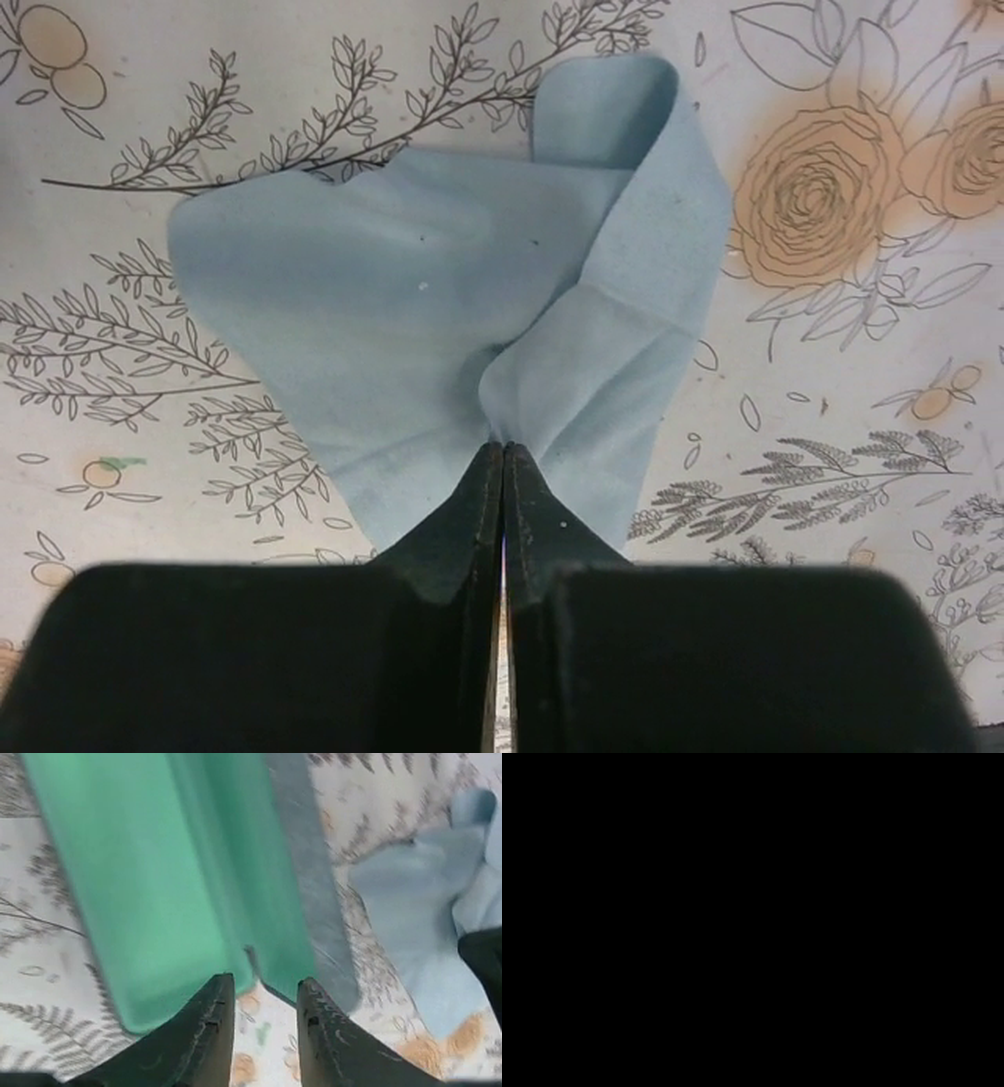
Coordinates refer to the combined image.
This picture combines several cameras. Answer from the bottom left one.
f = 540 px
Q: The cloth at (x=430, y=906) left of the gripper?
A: no
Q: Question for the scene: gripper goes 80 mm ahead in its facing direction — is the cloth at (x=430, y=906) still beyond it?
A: yes
